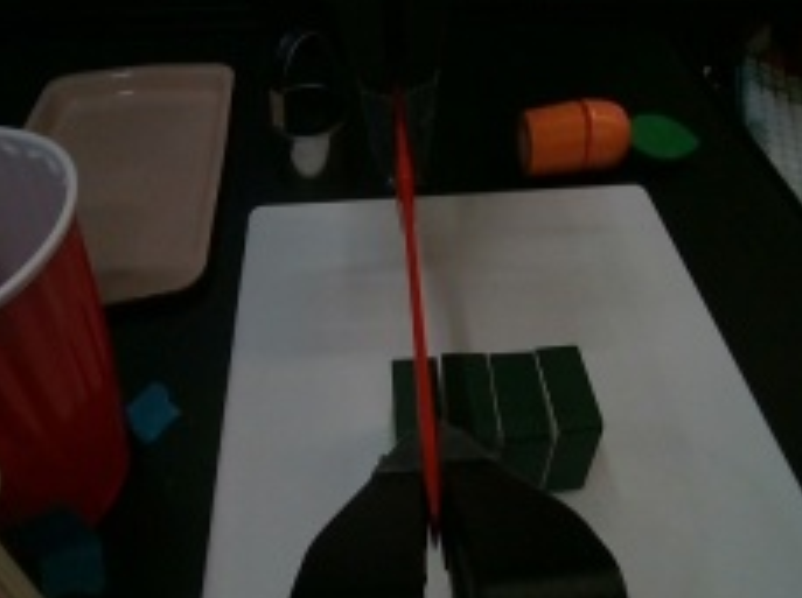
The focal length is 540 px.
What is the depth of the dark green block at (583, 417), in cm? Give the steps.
Real span ≈ 1.8 cm
Opposite edges: (554, 419), (600, 417)
Apparent span = √((600 - 554)² + (419 - 417)²) = 46 px
Distance from the camera = focal length × real span / apparent span = 540 × 1.8 / 46 = 21.1 cm
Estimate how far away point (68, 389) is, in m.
0.186
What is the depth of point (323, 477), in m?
0.239
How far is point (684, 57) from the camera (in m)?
0.502
